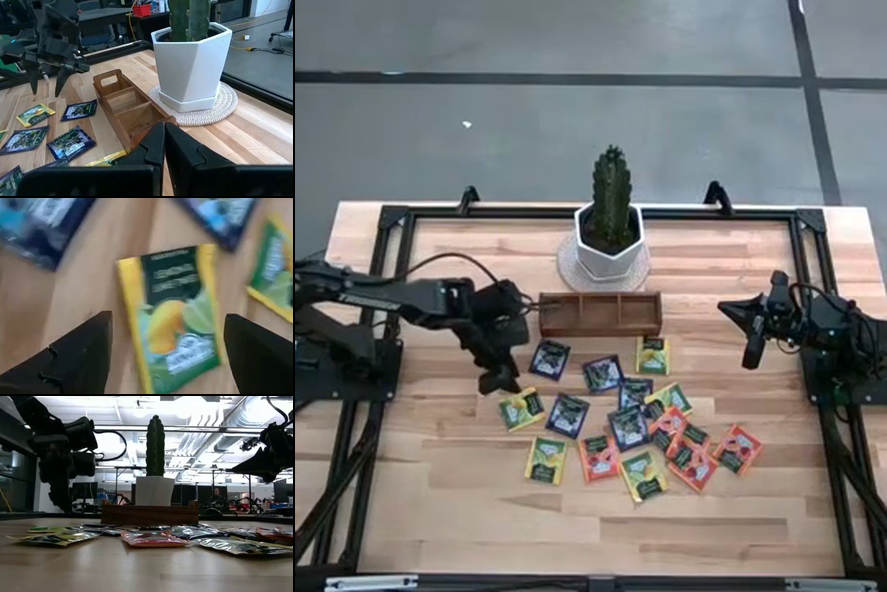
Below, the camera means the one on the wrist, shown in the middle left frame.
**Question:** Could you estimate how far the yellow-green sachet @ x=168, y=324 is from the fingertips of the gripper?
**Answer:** Around 1.9 inches, I'd say.

